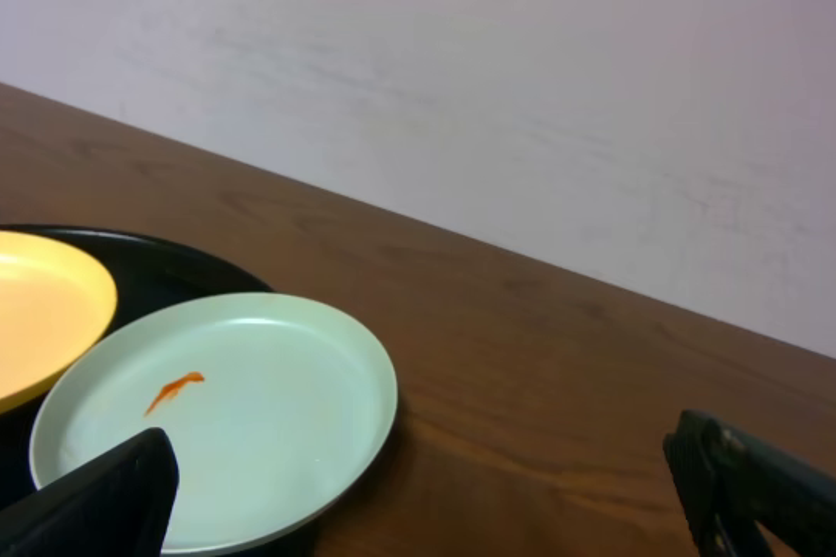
5.3 in forward along the gripper axis — would that still leave it short of the plate at column 253, row 372?
a: Yes
b: No
Answer:
a: Yes
Must the jaws be moved left so they line up with the plate at column 253, row 372?
a: No
b: Yes
Answer:
b: Yes
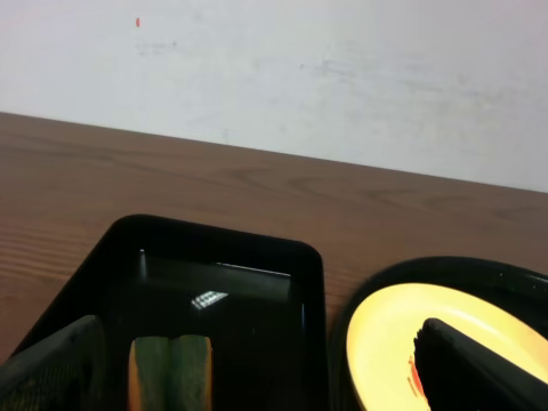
17 in forward along the gripper axis — would that still leave it short of the plate at column 389, row 315?
a: No
b: Yes
Answer:
a: No
Must the jaws be moved left so they line up with the plate at column 389, row 315?
a: No
b: Yes
Answer:
a: No
